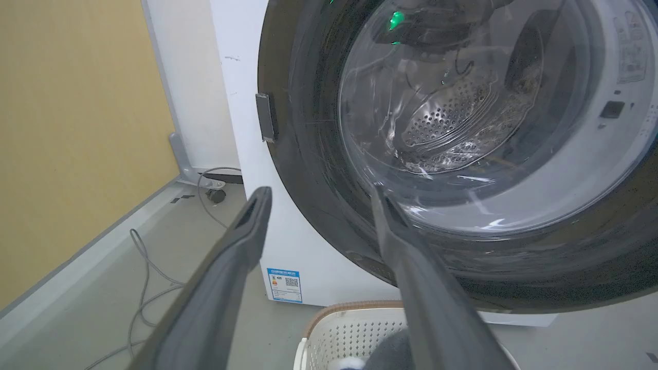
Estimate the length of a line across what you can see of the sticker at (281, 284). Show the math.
Actual size ≈ 7.1 cm
Edge pixels: (269, 283), (301, 287)
Apparent size = √((301 - 269)² + (287 - 283)²) = 32 px
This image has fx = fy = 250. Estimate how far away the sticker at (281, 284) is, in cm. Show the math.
Depth = focal length · actual size / apparent size = 250 · 7.1 / 32 = 55.5 cm
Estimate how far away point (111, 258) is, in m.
0.747
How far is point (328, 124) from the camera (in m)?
0.339
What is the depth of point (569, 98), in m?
0.297
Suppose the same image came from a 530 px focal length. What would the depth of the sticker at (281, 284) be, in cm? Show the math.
Depth = focal length · actual size / apparent size = 530 · 7.1 / 32 = 117.6 cm
